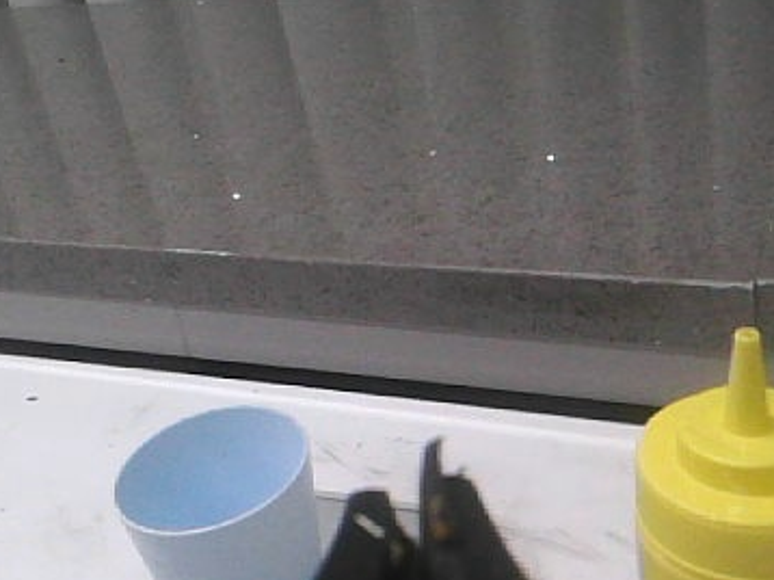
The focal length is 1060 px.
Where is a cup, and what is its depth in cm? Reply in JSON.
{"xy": [217, 496], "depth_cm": 43.6}
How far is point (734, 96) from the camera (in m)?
0.74
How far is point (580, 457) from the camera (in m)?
0.57
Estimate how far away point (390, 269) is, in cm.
59.7
